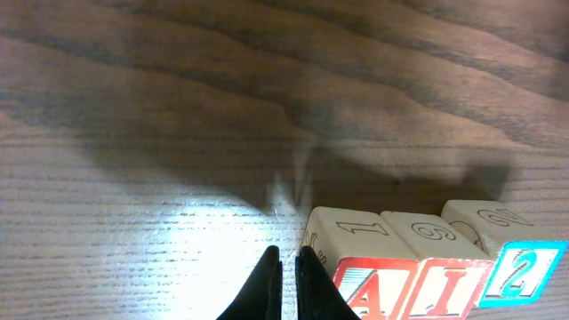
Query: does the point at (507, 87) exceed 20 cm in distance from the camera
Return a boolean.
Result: False
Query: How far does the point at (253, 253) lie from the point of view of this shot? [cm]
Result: 11.5
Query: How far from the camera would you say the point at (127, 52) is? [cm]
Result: 8.1
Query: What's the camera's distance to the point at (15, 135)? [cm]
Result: 8.3
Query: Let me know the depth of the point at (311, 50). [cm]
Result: 9.1
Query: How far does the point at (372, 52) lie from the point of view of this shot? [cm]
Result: 9.6
